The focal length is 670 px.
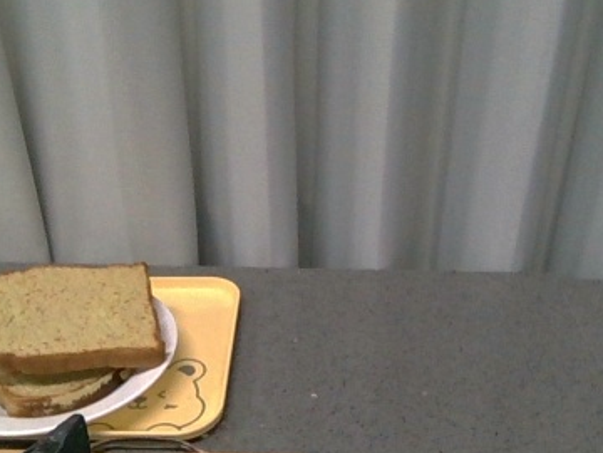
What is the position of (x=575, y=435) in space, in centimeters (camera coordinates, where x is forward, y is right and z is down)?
(49.7, 20.9, 15.9)

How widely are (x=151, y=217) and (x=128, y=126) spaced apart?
101 millimetres

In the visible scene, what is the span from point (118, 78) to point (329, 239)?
0.922 feet

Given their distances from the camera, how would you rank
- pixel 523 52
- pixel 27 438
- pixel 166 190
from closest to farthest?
pixel 27 438
pixel 523 52
pixel 166 190

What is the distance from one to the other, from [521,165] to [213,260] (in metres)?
0.35

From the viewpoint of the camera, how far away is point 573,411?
1.708 ft

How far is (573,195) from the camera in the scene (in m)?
0.73

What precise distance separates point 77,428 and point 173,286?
0.61 m

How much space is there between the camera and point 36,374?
19.50 inches

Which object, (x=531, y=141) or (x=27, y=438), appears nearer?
(x=27, y=438)

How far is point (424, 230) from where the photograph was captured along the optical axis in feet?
2.49

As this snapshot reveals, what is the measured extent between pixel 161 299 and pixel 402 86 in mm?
319

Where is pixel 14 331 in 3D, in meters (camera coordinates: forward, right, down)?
(0.494, -0.216, 0.079)

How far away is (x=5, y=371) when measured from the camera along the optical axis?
0.48 metres

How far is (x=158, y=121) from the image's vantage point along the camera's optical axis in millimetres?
670

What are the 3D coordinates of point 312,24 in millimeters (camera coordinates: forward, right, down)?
(664, 10, -194)

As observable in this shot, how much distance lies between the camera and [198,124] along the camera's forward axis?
0.70 meters

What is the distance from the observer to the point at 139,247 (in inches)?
28.54

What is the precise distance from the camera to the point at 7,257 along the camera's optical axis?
2.441ft

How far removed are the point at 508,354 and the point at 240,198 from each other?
0.31 meters

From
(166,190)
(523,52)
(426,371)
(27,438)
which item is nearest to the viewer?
(27,438)

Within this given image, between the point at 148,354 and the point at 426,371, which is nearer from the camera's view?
the point at 148,354

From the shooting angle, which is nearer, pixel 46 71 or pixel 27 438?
pixel 27 438
